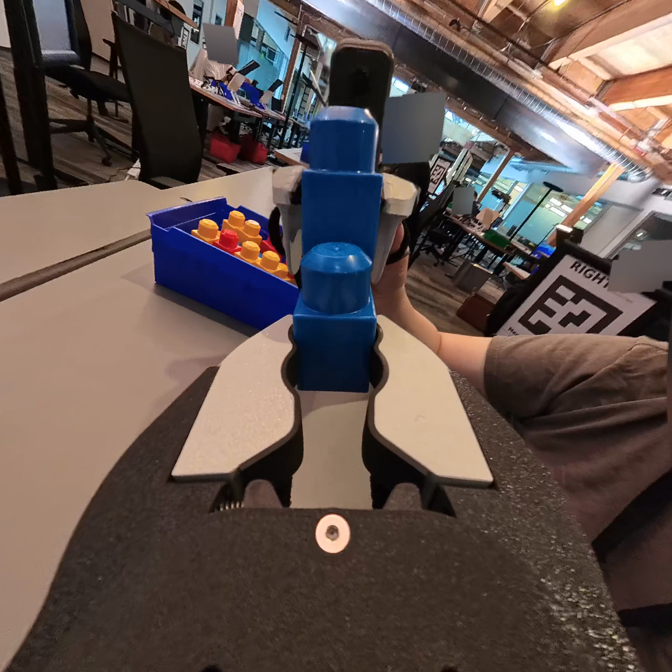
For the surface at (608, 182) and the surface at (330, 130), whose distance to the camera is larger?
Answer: the surface at (608, 182)
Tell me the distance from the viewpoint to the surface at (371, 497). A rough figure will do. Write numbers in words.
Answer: thirty-one centimetres
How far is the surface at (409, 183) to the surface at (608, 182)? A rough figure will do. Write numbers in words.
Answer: seven hundred thirty-one centimetres
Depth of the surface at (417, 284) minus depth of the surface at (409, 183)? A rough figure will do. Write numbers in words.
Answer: three hundred thirty-five centimetres
